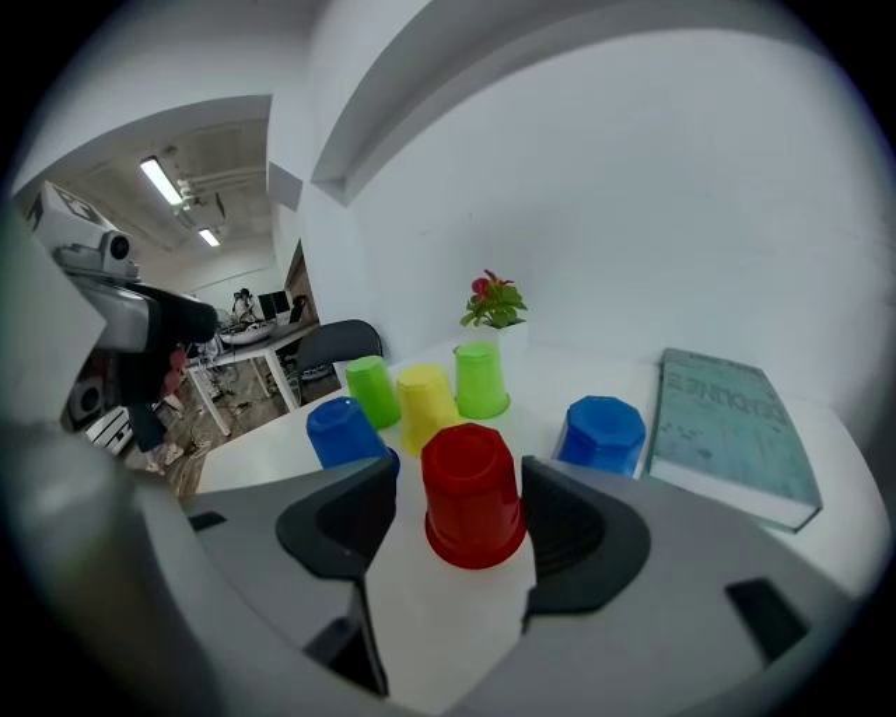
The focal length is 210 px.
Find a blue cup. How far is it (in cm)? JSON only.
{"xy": [602, 437], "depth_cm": 9.6}
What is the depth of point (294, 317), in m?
2.647
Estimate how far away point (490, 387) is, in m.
0.234
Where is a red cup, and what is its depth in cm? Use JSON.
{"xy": [471, 534], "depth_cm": 8.8}
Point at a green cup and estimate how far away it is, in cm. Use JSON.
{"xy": [483, 397], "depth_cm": 23.5}
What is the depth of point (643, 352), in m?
0.284
